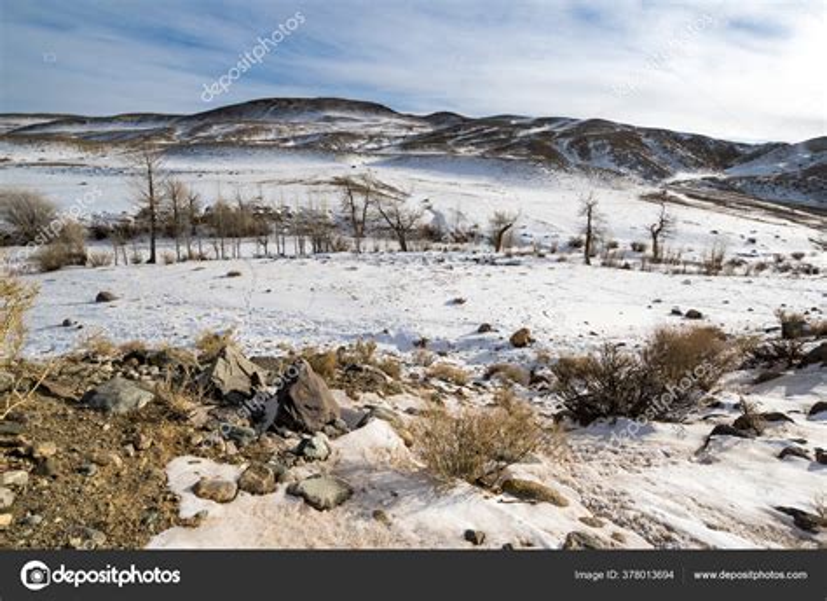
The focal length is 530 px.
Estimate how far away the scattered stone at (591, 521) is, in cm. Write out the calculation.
Edge pixels: (580, 522), (604, 522)
True span: about 17.5 cm
Span in pixels = 604 - 580 = 24 px
Depth = focal length * true span / span in pixels = 530 * 17.5 / 24 = 386.5 cm
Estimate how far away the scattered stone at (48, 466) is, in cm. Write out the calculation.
Edge pixels: (36, 468), (60, 468)
True span: about 16.4 cm
Span in pixels = 60 - 36 = 24 px
Depth = focal length * true span / span in pixels = 530 * 16.4 / 24 = 362.2 cm
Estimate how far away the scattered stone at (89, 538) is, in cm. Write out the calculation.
Edge pixels: (68, 537), (106, 539)
True span: about 21.6 cm
Span in pixels = sqrt((106 - 68)^2 + (539 - 537)^2) = 38 px
Depth = focal length * true span / span in pixels = 530 * 21.6 / 38 = 301.3 cm
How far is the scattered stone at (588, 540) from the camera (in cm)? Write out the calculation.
Edge pixels: (562, 543), (609, 543)
True span: about 31.7 cm
Span in pixels = 609 - 562 = 47 px
Depth = focal length * true span / span in pixels = 530 * 31.7 / 47 = 357.5 cm
